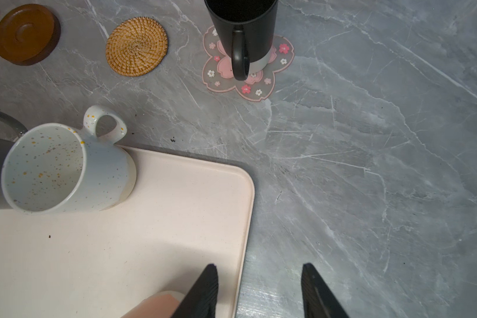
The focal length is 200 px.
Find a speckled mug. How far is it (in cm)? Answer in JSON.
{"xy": [67, 171], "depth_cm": 26.5}
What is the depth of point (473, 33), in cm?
31.7
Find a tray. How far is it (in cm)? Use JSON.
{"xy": [71, 268], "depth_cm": 27.2}
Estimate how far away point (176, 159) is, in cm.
28.8
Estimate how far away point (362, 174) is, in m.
0.282
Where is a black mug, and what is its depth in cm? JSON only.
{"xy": [243, 12], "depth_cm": 29.0}
